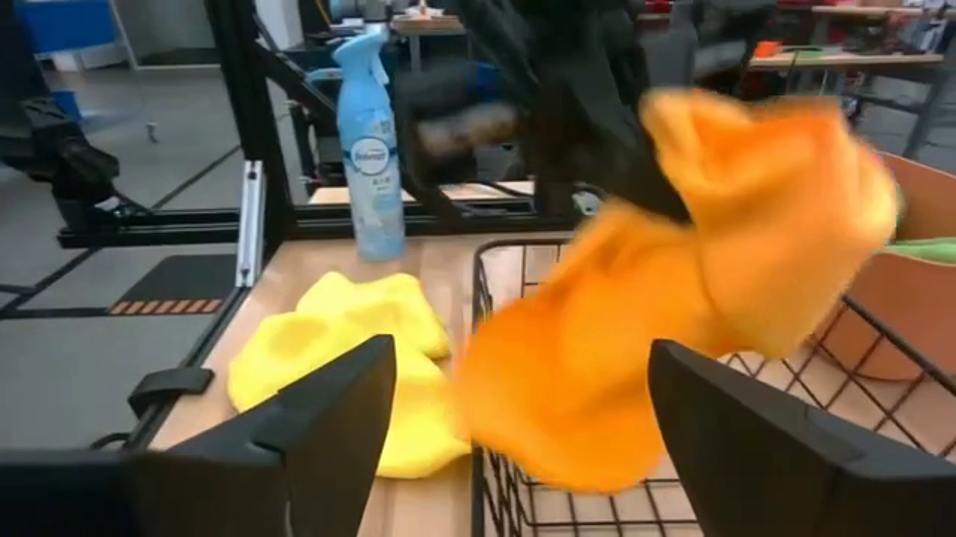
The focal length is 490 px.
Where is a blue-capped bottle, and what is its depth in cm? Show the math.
Position in the image: (366, 117)
Edges: (358, 37), (378, 259)
Span in the image = √((378 - 358)² + (259 - 37)²) = 223 px
True span ≈ 23.3 cm
Depth = focal length · true span / span in the image = 490 · 23.3 / 223 = 51.2 cm
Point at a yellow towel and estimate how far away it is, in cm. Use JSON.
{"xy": [347, 312], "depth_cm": 37.7}
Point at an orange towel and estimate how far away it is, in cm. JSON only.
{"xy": [728, 284], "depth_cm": 15.3}
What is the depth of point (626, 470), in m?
0.177
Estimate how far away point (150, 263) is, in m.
2.185
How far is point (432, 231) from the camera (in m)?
0.617
